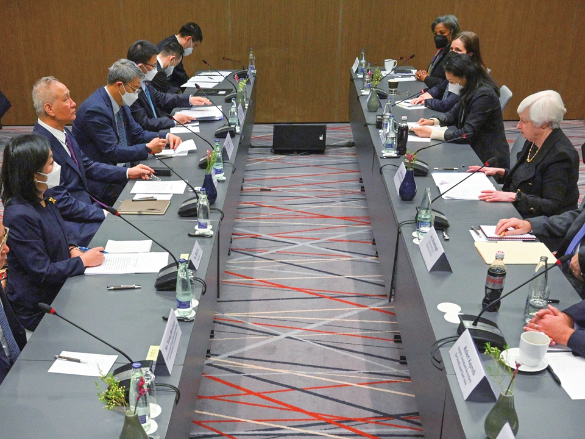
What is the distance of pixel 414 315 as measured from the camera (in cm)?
283

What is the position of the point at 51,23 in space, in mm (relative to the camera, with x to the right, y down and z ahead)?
(-2800, -2279, 7171)

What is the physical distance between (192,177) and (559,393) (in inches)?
99.9

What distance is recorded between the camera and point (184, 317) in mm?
2417

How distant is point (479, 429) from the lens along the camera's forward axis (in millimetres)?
1813

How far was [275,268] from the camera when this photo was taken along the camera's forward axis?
14.1ft

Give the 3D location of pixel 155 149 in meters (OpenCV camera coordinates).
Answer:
(-0.93, -0.48, 4.18)

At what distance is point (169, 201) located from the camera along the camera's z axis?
3.46m

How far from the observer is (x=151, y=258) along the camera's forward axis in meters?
2.83

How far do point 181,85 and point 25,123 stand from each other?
2.56 metres

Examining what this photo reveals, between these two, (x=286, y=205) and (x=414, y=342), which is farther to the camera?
(x=286, y=205)

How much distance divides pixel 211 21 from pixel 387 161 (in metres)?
3.93

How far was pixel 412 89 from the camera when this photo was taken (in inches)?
233

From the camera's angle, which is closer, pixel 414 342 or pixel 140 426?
pixel 140 426

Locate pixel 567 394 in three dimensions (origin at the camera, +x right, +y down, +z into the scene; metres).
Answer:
(0.88, 0.56, 1.92)

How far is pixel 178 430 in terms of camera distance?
2.18m

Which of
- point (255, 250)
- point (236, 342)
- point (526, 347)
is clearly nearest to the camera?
point (526, 347)

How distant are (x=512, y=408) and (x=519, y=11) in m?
6.61

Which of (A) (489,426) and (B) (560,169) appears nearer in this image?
(A) (489,426)

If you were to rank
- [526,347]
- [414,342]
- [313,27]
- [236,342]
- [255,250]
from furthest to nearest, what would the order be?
1. [313,27]
2. [255,250]
3. [236,342]
4. [414,342]
5. [526,347]

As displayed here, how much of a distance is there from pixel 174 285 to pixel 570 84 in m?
6.75

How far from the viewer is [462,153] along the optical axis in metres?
4.24

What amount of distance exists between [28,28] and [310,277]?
16.7ft
